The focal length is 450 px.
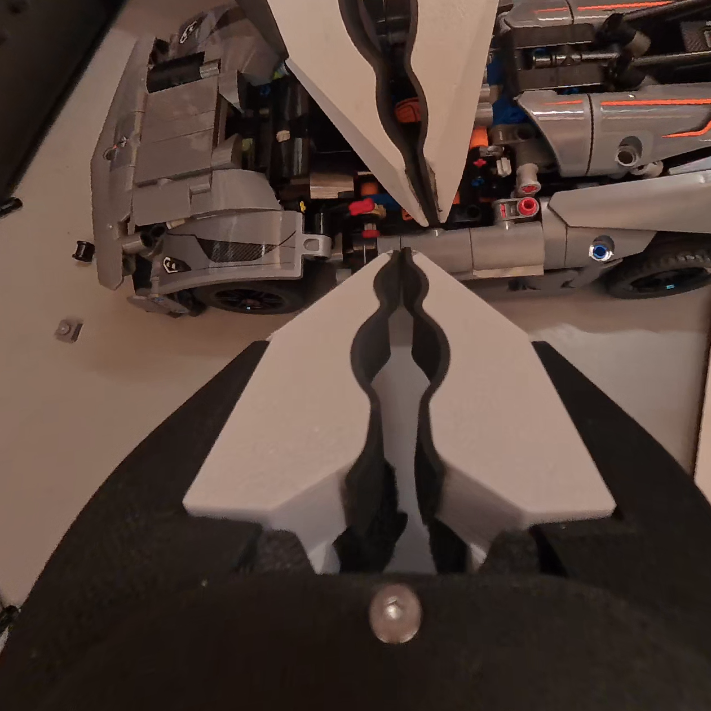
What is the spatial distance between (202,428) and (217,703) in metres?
0.039

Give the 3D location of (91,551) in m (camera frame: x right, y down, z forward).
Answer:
(-0.033, 0.024, 0.066)

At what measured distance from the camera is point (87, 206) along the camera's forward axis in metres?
0.226

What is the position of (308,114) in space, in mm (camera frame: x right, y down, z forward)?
(-16, -93, 165)

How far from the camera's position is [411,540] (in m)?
0.181

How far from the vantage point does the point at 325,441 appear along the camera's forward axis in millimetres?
77

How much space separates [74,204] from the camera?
0.744ft

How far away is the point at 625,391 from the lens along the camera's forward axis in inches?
6.94

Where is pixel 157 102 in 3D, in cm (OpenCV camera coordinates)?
(-7.4, -9.8, 17.2)

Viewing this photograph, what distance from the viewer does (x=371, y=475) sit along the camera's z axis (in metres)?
0.078

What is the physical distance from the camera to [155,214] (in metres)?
0.165

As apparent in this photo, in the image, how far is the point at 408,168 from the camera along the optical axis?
5.14 inches

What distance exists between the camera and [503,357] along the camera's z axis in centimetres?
8.9
